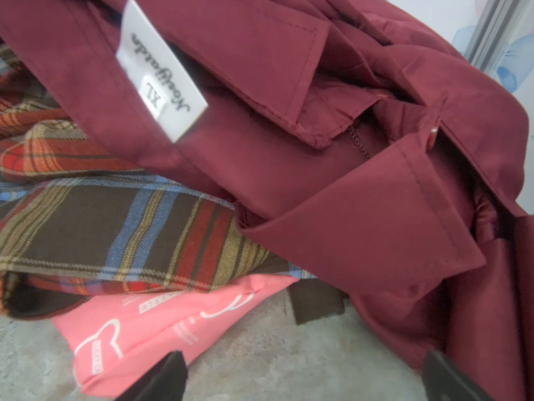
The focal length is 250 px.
lateral and vertical TCP move to the brown plaid shirt at pixel (98, 230) (inches; use signs: + is right and up) = (-3.9, +1.1)
the coral-pink printed thin cloth at pixel (145, 335) L/R of the jaws = left
end effector to the coral-pink printed thin cloth at pixel (145, 335) axial (inches) = 1.0
the brown plaid shirt at pixel (98, 230) camera range (inches) = 4.9
